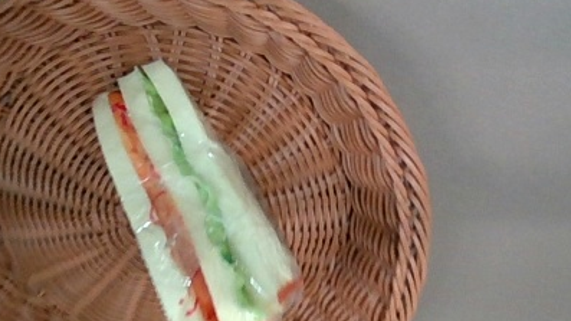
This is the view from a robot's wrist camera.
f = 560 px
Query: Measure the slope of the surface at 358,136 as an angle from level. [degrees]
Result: 63 deg
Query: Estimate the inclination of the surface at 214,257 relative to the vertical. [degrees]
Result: 37 deg
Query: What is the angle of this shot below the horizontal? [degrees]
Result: 68 deg
